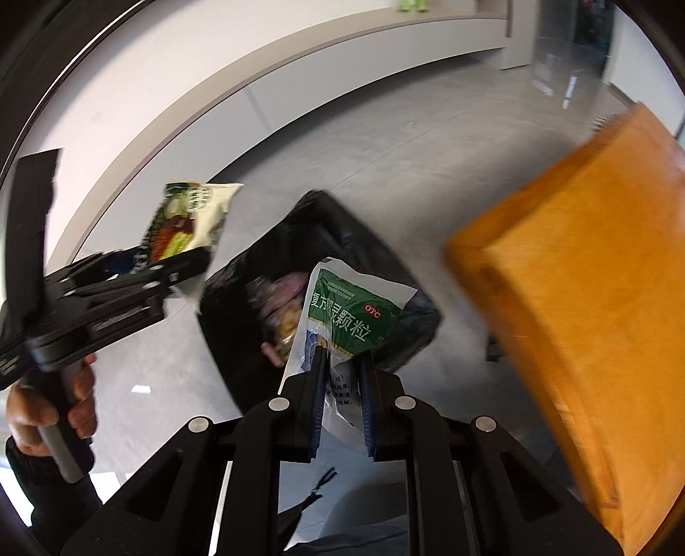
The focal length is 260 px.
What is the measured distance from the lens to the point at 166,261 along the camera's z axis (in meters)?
0.126

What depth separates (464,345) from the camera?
20.23 inches

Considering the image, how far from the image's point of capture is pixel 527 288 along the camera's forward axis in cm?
11.4

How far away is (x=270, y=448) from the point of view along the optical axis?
2.17 inches

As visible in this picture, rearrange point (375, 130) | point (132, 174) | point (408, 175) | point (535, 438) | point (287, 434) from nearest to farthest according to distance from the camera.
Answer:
point (287, 434), point (535, 438), point (132, 174), point (408, 175), point (375, 130)

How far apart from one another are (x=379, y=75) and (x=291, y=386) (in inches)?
35.55

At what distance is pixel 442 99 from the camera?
30.74 inches

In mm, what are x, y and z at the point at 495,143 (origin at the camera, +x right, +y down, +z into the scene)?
(493, -466, 666)

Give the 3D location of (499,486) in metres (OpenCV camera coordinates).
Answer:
(0.035, 0.045, 0.039)

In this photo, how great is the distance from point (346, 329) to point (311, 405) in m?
0.039

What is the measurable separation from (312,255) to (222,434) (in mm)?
495

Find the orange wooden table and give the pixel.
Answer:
(591, 308)

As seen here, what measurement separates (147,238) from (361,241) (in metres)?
0.298

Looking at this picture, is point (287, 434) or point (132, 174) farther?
point (132, 174)

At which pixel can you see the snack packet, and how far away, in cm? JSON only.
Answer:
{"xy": [188, 223], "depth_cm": 15.2}

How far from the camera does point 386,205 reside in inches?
26.09

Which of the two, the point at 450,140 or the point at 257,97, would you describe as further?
the point at 450,140

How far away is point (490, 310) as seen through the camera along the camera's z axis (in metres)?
0.120

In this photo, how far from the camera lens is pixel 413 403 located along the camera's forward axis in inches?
2.88
